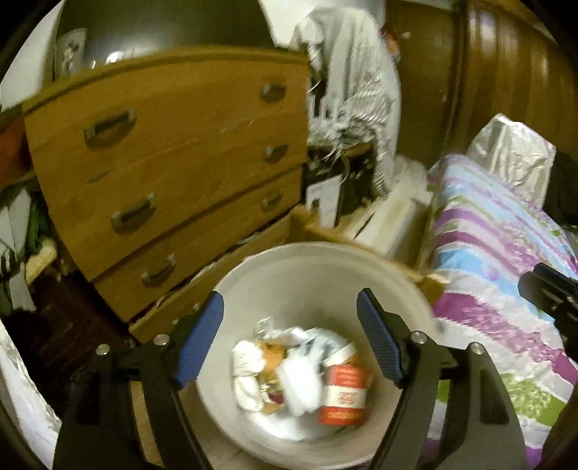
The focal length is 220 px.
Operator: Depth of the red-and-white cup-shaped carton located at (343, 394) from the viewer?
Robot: Roughly 23.7cm
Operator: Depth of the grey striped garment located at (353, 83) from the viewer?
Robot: Roughly 101.3cm
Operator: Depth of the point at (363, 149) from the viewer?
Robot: Roughly 103.7cm
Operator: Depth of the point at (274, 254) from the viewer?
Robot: Roughly 26.6cm
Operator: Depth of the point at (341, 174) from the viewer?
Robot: Roughly 98.3cm
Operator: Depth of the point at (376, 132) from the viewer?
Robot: Roughly 106.8cm
